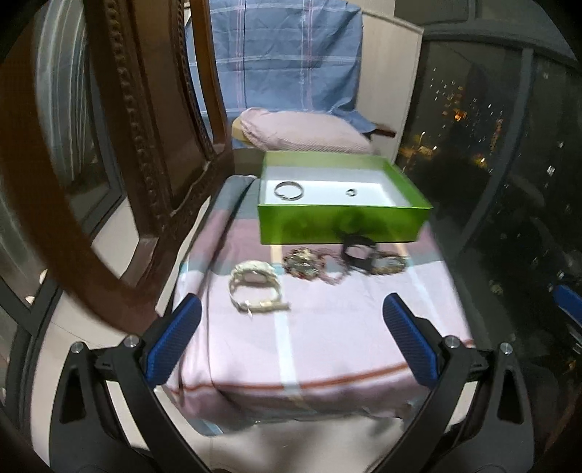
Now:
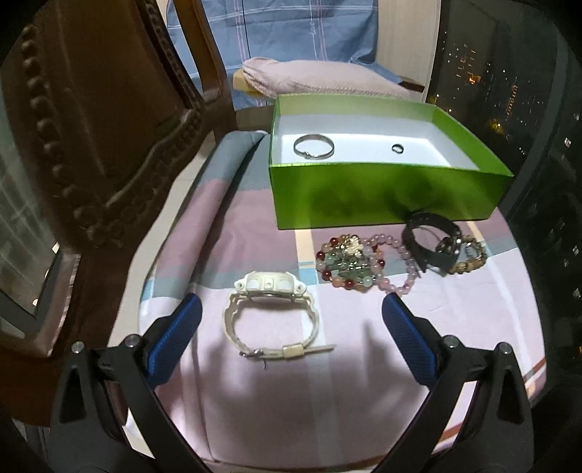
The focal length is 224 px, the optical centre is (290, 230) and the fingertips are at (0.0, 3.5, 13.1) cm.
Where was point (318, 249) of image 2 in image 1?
[284, 255]
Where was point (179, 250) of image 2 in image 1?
[202, 248]
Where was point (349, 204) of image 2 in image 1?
[307, 230]
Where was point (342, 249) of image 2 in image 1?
[298, 255]
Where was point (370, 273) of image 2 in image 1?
[314, 270]
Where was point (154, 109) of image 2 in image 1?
[190, 162]
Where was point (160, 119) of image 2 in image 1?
[193, 168]
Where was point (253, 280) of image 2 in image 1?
[246, 264]
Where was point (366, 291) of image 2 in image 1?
[312, 280]
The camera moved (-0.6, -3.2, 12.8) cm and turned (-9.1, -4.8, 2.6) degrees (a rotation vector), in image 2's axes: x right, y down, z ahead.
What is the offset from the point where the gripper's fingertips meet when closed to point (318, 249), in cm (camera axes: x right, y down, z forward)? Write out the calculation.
Match in image 1: (284, 255)
Lens distortion: small
Without the rotation = (284, 255) rotated by (9.1, 4.8, -2.6) degrees = (303, 219)
Disparity in y = 219 - 249 = -30 px
Pixels from centre = 219 - 230 = -11 px
Depth = (focal length × move down - pixels from centre × move ahead) / disparity = (224 × (-3.2) - (-11) × 12.8) / (-30) = (-716.8 - (-140.8)) / (-30) = -576 / (-30) = 19.2 cm
Right of the camera = (x - centre x) × depth / focal length = (318 - 290) × 19.2 / 224 = 2.4 cm
Down from the camera = (y - centre y) × depth / focal length = (249 - 230) × 19.2 / 224 = 1.6 cm
Offset = (right, down, depth) - fingertips = (2.4, 1.6, 19.2) - (0.0, 3.5, 13.1) = (2.4, -1.9, 6.1) cm
Between the fingers? no
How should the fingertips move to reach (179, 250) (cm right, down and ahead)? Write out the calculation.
Match in image 1: (202, 248)
Lens distortion: small
Without the rotation = (202, 248) rotated by (9.1, 4.8, -2.6) degrees = (223, 216)
Disparity in x = 223 - 179 = 44 px
Pixels from centre = 223 - 290 = -67 px
Depth = (focal length × move right - pixels from centre × move ahead) / disparity = (224 × (-0.6) - (-67) × 12.8) / 44 = (-134.4 - (-857.6)) / 44 = 723.2 / 44 = 16.4 cm
Right of the camera ≈ -9.0 cm
Down from the camera ≈ 1.6 cm
Offset = (right, down, depth) - fingertips = (-9.0, 1.6, 16.4) - (0.0, 3.5, 13.1) = (-9.0, -1.9, 3.3) cm
Between the fingers? no
